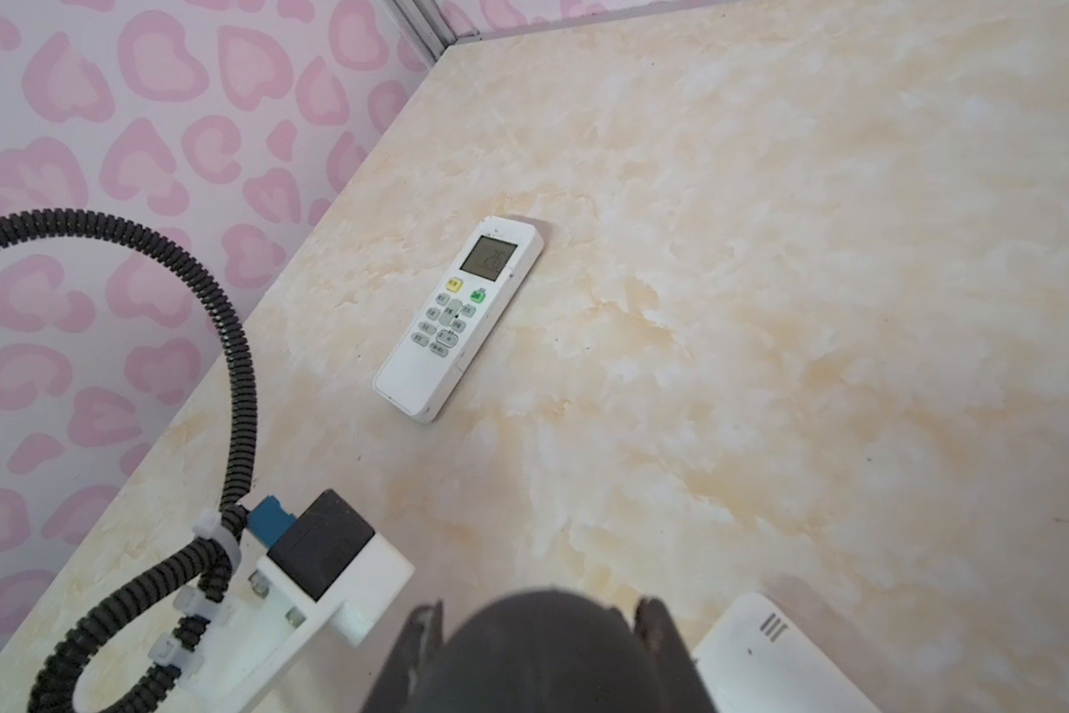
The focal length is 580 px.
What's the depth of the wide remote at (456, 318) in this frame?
35.4 centimeters

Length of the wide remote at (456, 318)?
13.0 centimeters

